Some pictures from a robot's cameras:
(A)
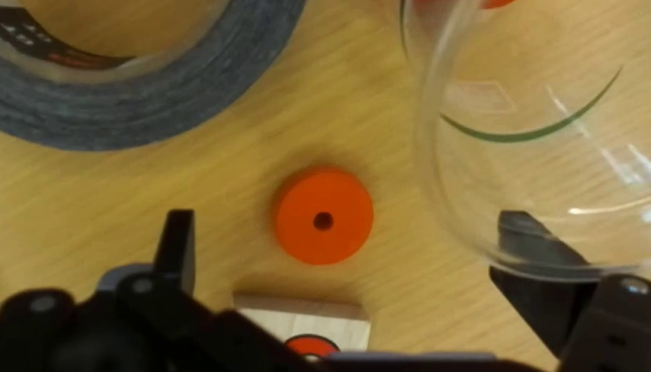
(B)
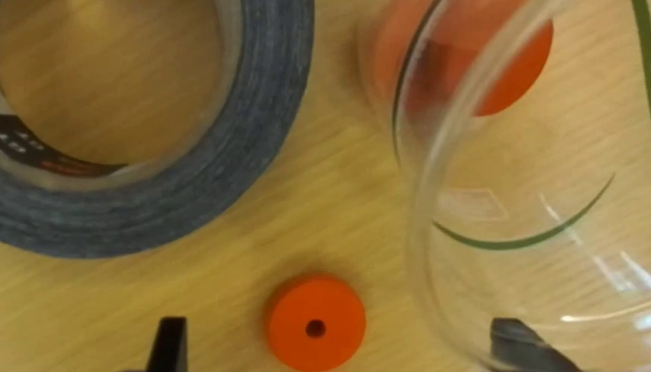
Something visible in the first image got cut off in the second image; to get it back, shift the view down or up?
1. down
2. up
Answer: 1
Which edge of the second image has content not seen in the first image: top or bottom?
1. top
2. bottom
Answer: 1
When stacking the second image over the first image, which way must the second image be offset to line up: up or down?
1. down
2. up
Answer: 2
